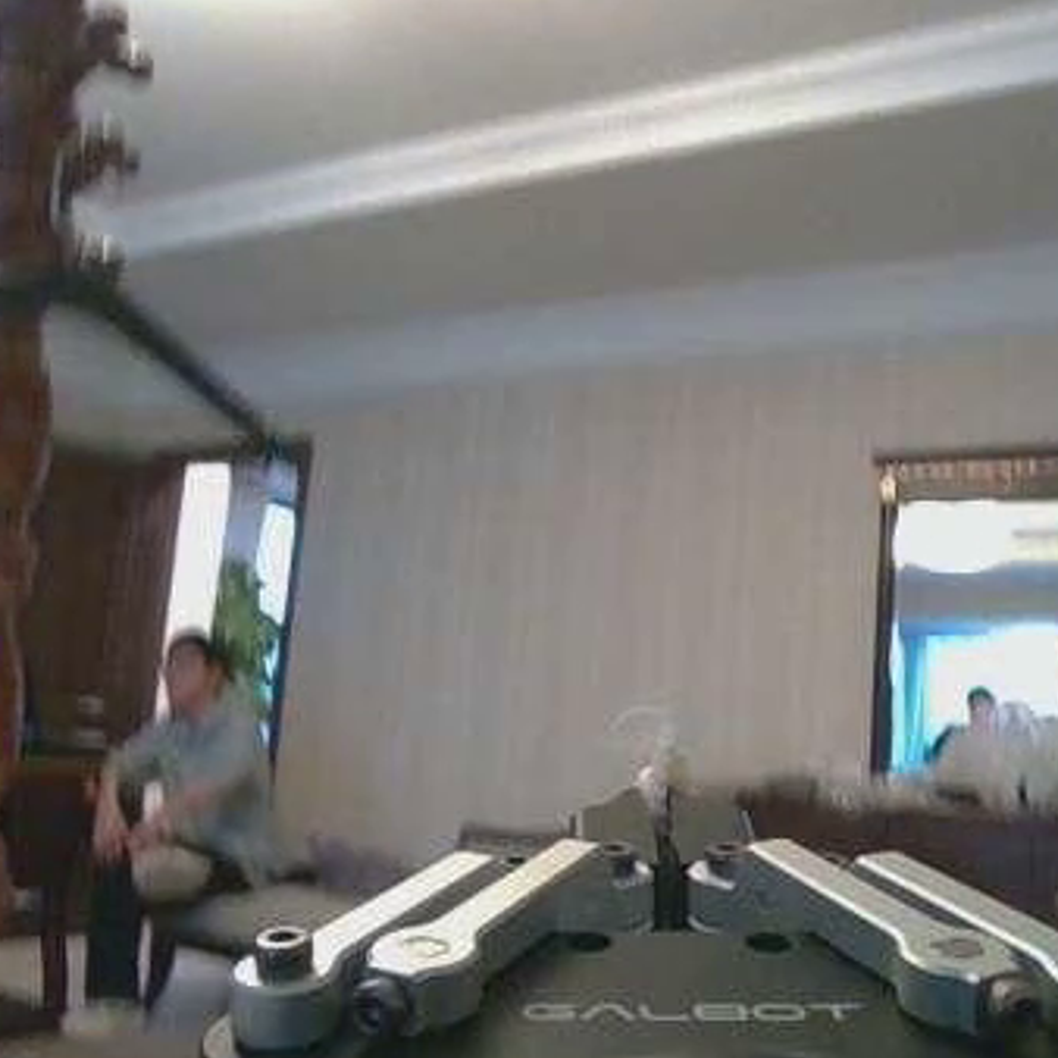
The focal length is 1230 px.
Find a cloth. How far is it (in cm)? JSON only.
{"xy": [176, 752], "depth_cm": 395.6}
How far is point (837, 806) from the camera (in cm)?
313.8
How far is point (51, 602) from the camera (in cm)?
492.9
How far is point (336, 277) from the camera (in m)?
4.242
